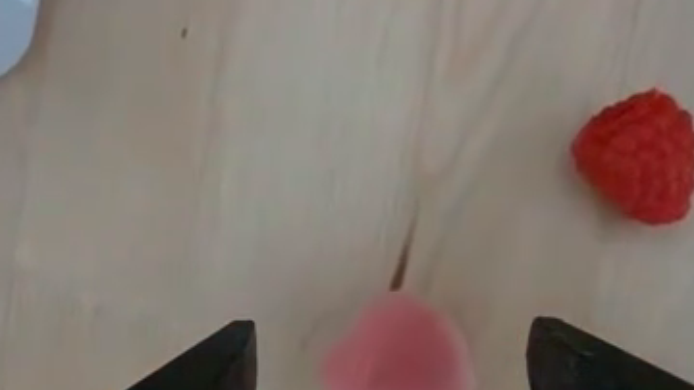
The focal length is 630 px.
I'm trying to figure out if the pink ball at (398, 371) or the desk at (278, 122) is closer to the camera. Which?
(A) the desk
(B) the pink ball
B
Give me the range from the camera to the red raspberry at (639, 157).
(A) 26.1 cm
(B) 53.3 cm
(C) 12.8 cm
C
Please tell me the depth of pixel (344, 184) as seen from the camera.
(A) 14.8 cm
(B) 9.2 cm
(C) 5.7 cm
A
Can you tell how far pixel (299, 360) is from the camera?
(A) 14.5 cm
(B) 8.1 cm
A
Depth reading at pixel (544, 234)?
(A) 45.2 cm
(B) 14.2 cm
(C) 8.0 cm
(D) 25.3 cm
B
how far the pink ball at (398, 371) from the red raspberry at (639, 157)
(A) 6.5 cm
(B) 12.0 cm
A
Please report the distance between the lens and pixel (606, 284).
(A) 14.0 cm
(B) 25.6 cm
A
